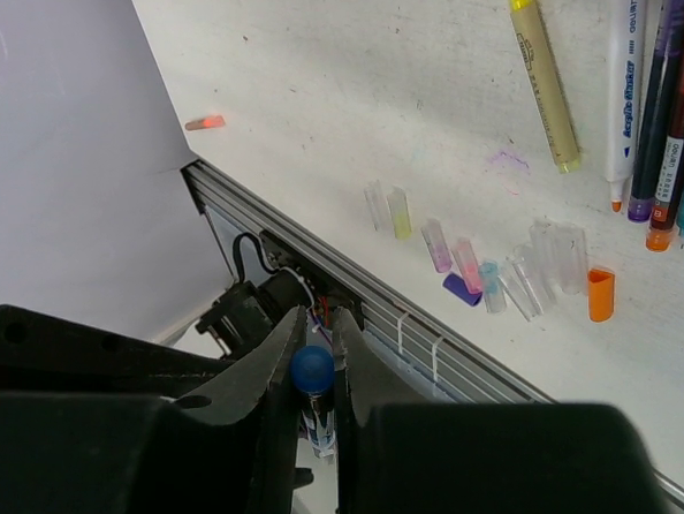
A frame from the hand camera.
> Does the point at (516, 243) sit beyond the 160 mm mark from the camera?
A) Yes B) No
A)
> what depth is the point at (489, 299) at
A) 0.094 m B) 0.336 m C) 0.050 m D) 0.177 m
B)
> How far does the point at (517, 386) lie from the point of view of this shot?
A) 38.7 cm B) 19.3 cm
A)
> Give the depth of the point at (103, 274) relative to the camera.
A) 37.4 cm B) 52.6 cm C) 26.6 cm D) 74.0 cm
D)
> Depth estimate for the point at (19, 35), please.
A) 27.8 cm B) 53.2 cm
B)
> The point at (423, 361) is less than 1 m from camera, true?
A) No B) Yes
B)
